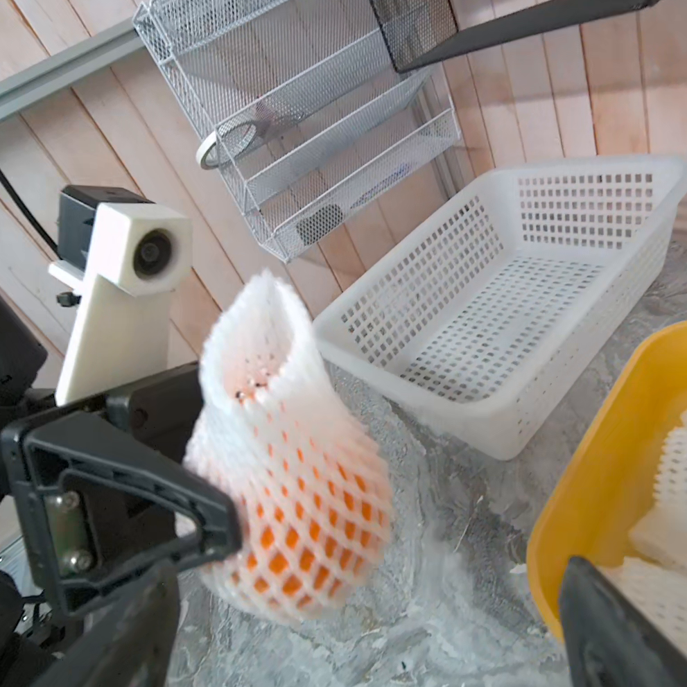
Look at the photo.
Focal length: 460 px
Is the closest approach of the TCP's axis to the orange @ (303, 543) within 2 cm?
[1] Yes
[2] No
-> [2] No
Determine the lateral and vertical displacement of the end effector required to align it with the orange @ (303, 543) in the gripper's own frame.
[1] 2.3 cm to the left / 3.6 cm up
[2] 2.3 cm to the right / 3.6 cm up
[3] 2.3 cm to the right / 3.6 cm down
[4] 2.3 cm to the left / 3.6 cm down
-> [4] 2.3 cm to the left / 3.6 cm down
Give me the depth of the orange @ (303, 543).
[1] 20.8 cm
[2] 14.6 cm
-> [2] 14.6 cm
